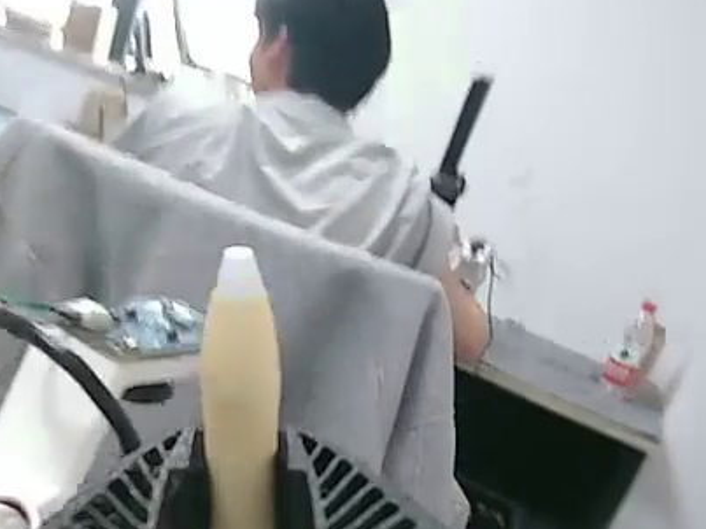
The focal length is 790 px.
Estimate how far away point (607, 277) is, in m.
1.735
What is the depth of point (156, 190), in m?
0.716
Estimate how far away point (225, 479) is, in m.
0.124
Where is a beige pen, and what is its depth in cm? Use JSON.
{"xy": [240, 370], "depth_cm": 12.0}
